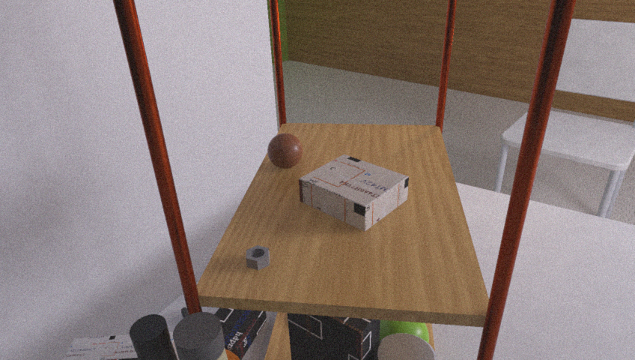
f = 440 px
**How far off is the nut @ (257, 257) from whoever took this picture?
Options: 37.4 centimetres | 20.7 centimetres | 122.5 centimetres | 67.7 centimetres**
37.4 centimetres

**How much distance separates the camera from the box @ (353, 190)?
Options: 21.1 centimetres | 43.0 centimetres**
43.0 centimetres

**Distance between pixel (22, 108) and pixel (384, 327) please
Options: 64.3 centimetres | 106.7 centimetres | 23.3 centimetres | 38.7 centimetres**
64.3 centimetres

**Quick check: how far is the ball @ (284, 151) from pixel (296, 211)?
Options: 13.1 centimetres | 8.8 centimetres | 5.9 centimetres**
8.8 centimetres

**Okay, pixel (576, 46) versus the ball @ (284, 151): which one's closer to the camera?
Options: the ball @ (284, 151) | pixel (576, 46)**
the ball @ (284, 151)

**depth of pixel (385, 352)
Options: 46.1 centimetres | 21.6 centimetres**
46.1 centimetres

